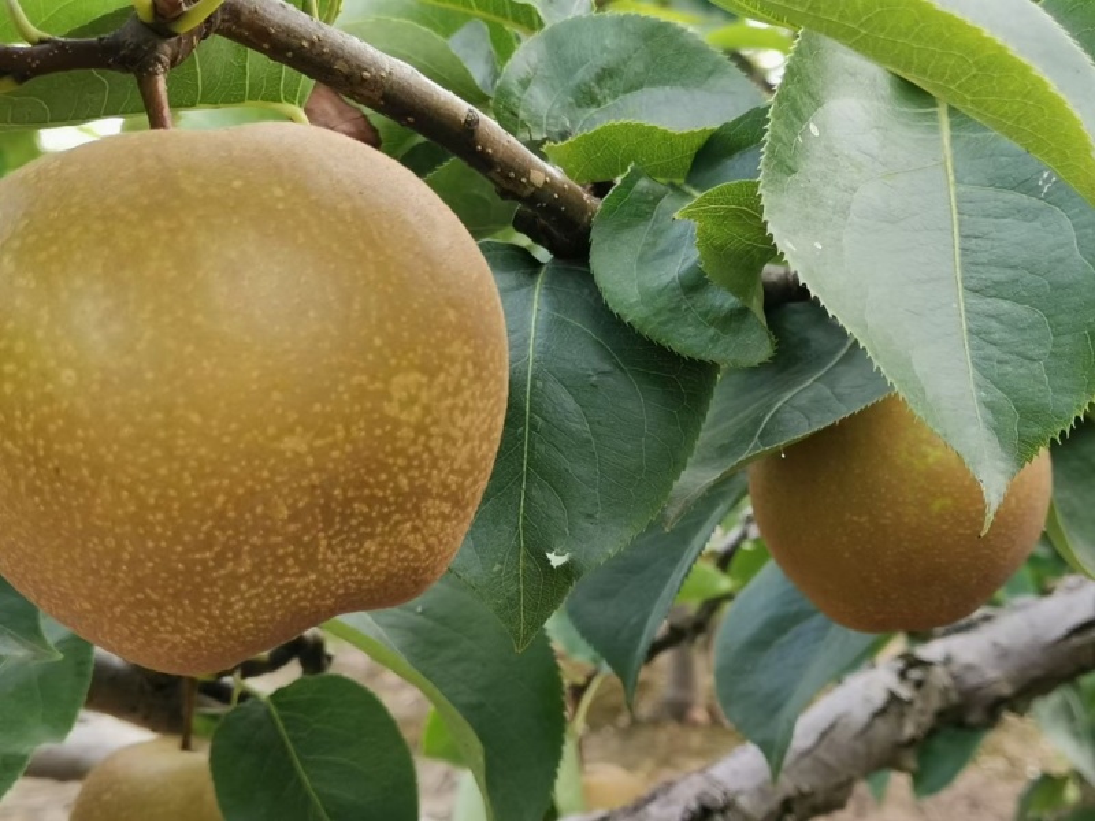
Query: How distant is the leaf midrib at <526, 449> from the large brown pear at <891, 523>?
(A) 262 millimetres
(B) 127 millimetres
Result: B
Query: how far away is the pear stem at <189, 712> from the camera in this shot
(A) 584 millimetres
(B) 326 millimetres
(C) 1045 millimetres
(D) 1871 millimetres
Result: A
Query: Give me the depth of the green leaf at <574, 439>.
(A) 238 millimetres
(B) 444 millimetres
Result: B
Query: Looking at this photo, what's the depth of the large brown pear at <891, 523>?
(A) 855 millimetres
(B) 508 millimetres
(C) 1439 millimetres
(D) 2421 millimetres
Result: B
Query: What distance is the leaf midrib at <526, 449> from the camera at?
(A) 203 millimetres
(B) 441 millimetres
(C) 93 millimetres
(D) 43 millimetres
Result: B
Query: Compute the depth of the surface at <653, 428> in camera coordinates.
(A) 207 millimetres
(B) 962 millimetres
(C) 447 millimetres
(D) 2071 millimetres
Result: C
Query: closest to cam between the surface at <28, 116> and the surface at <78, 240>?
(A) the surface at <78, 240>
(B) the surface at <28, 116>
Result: A
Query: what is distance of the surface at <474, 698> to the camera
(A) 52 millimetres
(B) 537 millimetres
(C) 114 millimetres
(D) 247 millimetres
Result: B
